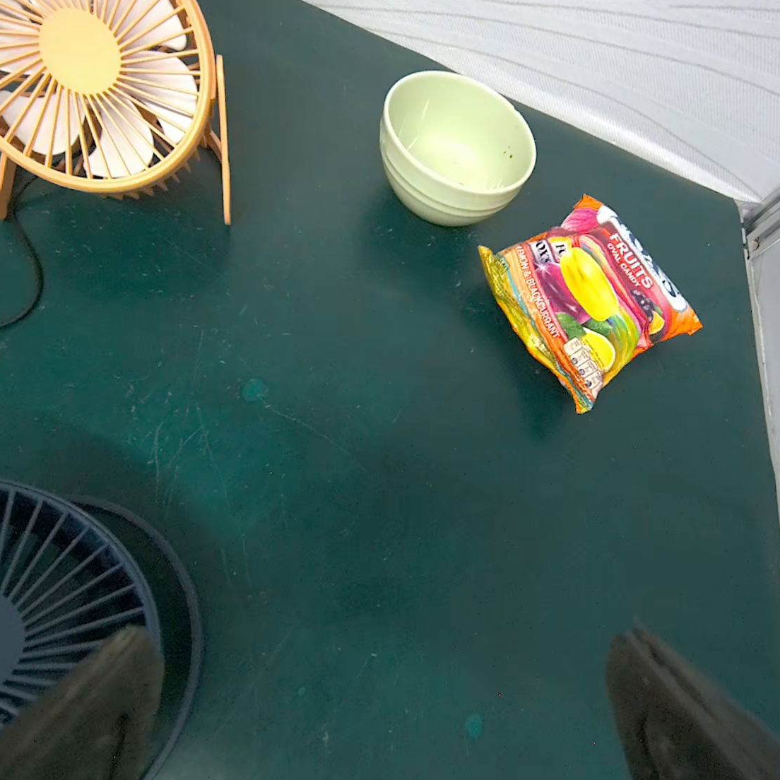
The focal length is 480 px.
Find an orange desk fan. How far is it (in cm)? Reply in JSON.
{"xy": [79, 70], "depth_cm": 26.0}
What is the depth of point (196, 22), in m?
0.266
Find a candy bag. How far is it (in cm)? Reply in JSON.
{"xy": [588, 299], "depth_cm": 33.6}
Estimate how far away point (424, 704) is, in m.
0.252
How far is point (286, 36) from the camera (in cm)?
45.9
